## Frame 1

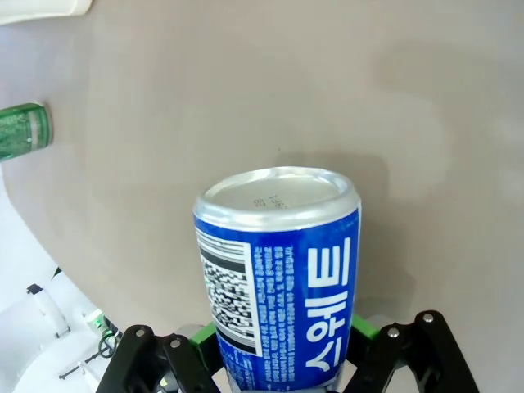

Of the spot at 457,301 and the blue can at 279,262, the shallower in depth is the blue can at 279,262.
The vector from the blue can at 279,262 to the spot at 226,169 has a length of 0.09 m.
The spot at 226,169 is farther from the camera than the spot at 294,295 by 0.08 m.
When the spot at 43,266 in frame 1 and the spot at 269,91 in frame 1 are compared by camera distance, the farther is the spot at 43,266 in frame 1.
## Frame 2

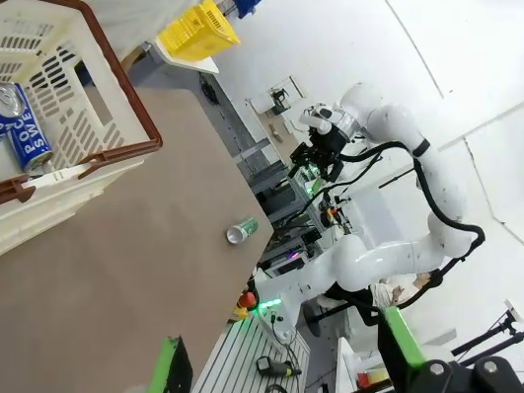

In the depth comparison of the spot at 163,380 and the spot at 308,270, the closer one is the spot at 163,380.
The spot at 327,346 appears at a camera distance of 3.53 m.
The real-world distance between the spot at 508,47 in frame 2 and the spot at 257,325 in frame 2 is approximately 4.44 m.
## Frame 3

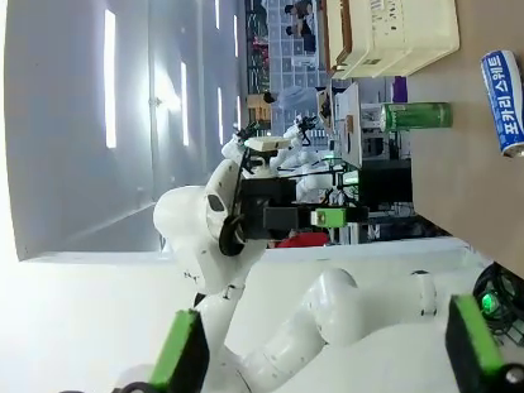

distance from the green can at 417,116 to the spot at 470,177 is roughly 0.15 m
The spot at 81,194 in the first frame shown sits 0.25 m from the camera.
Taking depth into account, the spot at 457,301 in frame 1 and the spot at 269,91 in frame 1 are 0.14 m apart.
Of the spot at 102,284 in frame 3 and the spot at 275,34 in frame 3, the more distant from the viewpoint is the spot at 275,34 in frame 3.
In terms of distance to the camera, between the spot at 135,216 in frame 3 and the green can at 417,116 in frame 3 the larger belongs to the spot at 135,216 in frame 3.
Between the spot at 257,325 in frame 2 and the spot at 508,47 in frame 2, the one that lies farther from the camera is the spot at 508,47 in frame 2.
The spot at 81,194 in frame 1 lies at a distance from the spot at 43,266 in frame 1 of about 1.48 m.
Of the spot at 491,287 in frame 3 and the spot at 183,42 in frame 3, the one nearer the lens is the spot at 491,287 in frame 3.
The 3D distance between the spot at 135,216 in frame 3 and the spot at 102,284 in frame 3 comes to 1.75 m.
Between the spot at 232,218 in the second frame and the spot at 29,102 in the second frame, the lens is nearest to the spot at 29,102 in the second frame.
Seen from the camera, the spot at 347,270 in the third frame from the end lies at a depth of 0.08 m.
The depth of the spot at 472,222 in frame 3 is 0.73 m.
